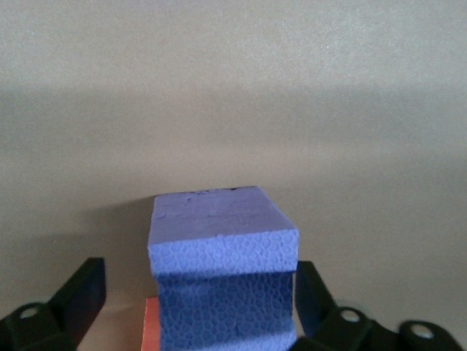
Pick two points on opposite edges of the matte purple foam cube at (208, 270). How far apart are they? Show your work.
Real size ≈ 5.5 cm
Edge pixels: (152, 270), (294, 270)
Apparent size = 294 − 152 = 142 px
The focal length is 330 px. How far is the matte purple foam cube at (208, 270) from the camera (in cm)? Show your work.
Depth = focal length × real size ÷ apparent size = 330 × 5.5 ÷ 142 = 12.8 cm
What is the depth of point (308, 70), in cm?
17.4
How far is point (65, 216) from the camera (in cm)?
17.3
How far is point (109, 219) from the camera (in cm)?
17.6
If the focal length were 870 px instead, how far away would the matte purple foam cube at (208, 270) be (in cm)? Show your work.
Depth = focal length × real size ÷ apparent size = 870 × 5.5 ÷ 142 = 33.7 cm
